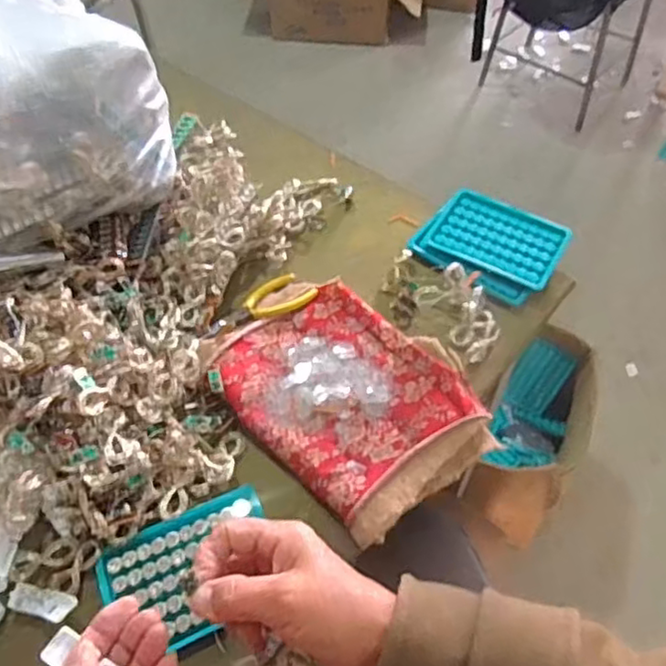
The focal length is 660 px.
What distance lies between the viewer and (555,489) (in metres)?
1.01

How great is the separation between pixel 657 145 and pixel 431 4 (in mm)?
890

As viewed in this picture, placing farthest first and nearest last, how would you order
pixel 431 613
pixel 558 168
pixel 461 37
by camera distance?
pixel 461 37 > pixel 558 168 > pixel 431 613

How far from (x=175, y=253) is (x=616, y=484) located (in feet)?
3.31

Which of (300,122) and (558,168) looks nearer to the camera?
(558,168)

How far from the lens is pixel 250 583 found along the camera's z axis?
14.32 inches

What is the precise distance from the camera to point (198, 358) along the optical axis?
0.57 m

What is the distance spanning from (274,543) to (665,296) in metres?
1.37

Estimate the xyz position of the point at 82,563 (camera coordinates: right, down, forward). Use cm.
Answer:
(-19.2, 17.7, 50.4)

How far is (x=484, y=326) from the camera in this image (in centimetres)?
62.4

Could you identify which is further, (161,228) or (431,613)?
(161,228)

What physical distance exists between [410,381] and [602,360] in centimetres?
103.6

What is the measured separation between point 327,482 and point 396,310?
0.19 meters

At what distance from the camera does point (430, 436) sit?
0.55m

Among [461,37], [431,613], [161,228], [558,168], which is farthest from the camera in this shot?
[461,37]

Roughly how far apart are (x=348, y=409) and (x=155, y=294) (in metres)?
0.23

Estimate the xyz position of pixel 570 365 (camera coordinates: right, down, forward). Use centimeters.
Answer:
(41.9, 5.7, 116.1)

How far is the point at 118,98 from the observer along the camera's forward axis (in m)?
0.61

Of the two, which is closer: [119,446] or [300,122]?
[119,446]

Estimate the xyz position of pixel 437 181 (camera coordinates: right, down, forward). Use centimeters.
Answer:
(27.9, -40.3, 175.4)

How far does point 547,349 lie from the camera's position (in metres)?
1.17

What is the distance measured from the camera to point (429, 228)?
0.69 meters

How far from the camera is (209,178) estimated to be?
66.7 cm
